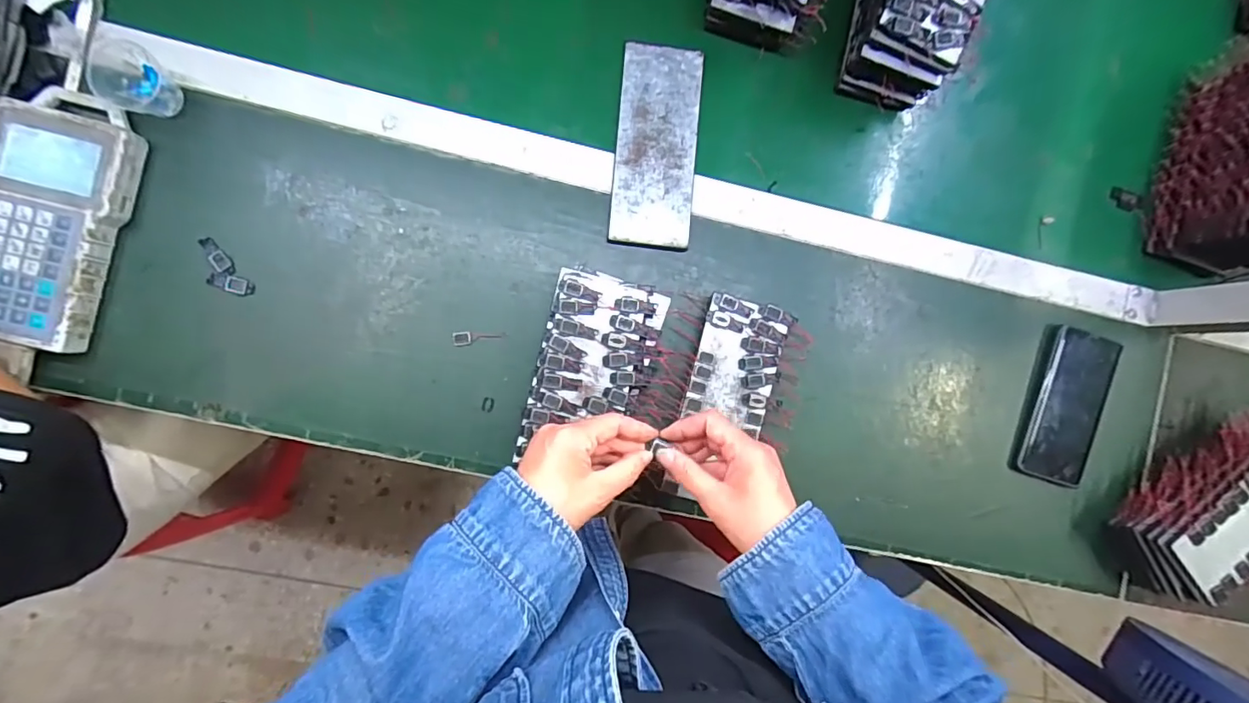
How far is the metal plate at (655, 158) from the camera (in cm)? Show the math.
Endpoints: (666, 46), (648, 247)
Actual size ≈ 20.3 cm
Size in the image = √((666 - 648)² + (247 - 46)²) = 202 px
Focal length ≈ 530 px
Distance = focal length · actual size / size in the image = 530 · 20.3 / 202 = 53.3 cm
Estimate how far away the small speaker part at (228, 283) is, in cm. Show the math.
Endpoints: (207, 277), (255, 291)
Actual size ≈ 4.7 cm
Size in the image = √((255 - 207)² + (291 - 277)²) = 50 px
Distance = focal length · actual size / size in the image = 530 · 4.7 / 50 = 49.8 cm
